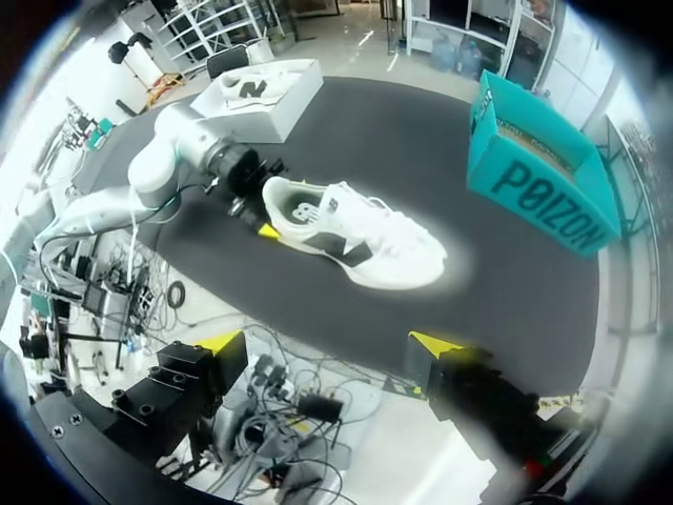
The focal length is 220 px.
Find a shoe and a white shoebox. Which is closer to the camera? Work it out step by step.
Shoe: at (382, 249), depth ≈ 28.6 cm
White shoebox: at (256, 123), depth ≈ 42.0 cm
Comparison: 28.6 < 42.0
Closer to the camera: shoe
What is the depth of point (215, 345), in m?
0.087
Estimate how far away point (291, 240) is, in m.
0.355
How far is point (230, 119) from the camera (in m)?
0.419
